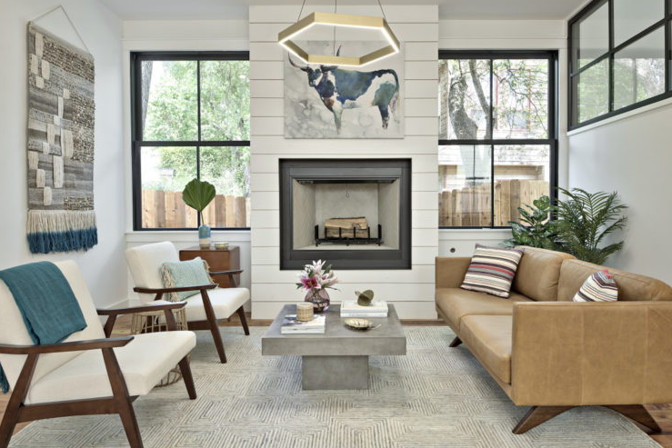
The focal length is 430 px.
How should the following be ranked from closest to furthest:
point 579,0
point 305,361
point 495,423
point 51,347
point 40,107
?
1. point 51,347
2. point 495,423
3. point 305,361
4. point 40,107
5. point 579,0

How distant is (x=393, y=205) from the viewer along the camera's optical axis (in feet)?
14.4

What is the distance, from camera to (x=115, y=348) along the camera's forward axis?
2.21 metres

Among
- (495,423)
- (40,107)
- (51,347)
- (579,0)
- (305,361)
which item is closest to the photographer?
(51,347)

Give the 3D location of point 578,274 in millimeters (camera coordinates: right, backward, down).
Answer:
(1448, -2548, 303)

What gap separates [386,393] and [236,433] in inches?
34.2

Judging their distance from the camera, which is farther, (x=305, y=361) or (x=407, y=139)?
(x=407, y=139)

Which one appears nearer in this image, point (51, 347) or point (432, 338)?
point (51, 347)

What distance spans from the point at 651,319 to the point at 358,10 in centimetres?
356

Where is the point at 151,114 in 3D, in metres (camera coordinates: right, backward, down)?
(-2.01, -4.73, -1.20)

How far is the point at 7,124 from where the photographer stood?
3.02 m

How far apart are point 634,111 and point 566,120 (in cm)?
121

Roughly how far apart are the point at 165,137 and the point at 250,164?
109cm

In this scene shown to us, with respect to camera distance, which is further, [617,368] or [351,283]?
[351,283]

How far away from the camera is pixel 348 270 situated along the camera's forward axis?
4280 millimetres

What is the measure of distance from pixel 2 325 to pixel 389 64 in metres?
3.57

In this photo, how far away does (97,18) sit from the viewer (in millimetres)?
4122

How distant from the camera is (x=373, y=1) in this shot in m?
4.05

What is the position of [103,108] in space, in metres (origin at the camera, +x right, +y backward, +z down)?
(-2.27, -4.24, -1.13)

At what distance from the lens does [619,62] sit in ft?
11.7

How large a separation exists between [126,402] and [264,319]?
7.96ft

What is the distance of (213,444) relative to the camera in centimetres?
202

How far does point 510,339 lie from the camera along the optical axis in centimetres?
223
